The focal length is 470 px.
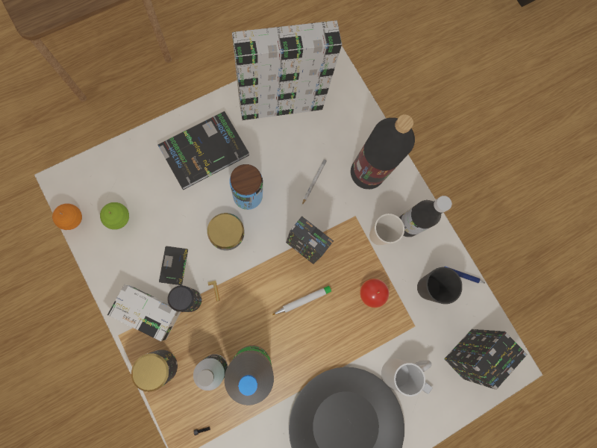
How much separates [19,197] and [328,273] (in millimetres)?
1364

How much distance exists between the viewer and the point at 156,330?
99.5 centimetres

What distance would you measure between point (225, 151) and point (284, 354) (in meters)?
0.50

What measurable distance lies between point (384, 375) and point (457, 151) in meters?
1.24

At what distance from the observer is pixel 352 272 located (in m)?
1.11

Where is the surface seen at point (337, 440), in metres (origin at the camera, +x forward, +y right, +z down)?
(1.035, 0.087, 0.481)

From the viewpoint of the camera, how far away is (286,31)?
2.936 ft

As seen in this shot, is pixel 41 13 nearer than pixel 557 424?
Yes

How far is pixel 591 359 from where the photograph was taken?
186.0cm

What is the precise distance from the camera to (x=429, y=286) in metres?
1.12

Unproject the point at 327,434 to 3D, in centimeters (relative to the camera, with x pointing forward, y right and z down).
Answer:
(103.6, 6.5, 46.8)

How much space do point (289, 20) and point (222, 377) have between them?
163.8 centimetres

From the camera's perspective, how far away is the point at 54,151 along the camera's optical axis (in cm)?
185.1

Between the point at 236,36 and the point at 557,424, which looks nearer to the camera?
the point at 236,36

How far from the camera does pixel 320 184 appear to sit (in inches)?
45.29

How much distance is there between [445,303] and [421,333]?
122 millimetres

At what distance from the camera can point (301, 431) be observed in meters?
1.03

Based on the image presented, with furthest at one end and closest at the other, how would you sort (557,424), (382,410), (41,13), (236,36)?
(557,424), (41,13), (382,410), (236,36)

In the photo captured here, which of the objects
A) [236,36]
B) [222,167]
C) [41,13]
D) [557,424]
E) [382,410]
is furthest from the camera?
[557,424]

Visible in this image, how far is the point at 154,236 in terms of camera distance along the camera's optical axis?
1095 millimetres

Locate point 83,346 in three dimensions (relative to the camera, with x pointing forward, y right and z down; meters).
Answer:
(1.721, -0.795, 0.450)

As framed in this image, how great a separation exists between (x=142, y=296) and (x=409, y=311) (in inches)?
24.01
